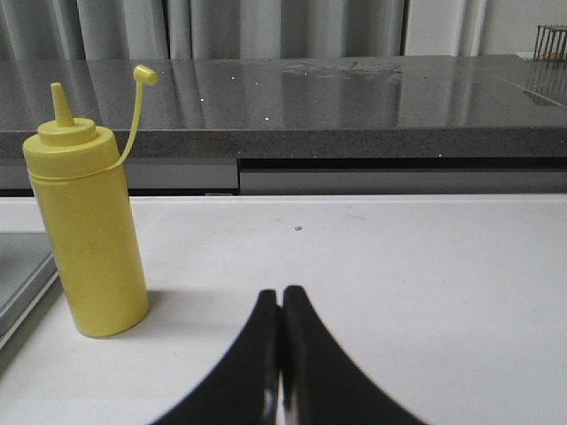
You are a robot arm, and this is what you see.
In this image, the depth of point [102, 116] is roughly 62.2 cm.
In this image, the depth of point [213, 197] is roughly 59.9 cm.
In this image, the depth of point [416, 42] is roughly 107.6 cm.
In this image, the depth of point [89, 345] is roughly 35.3 cm.
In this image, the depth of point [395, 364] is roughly 32.9 cm.
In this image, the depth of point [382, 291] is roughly 40.6 cm.
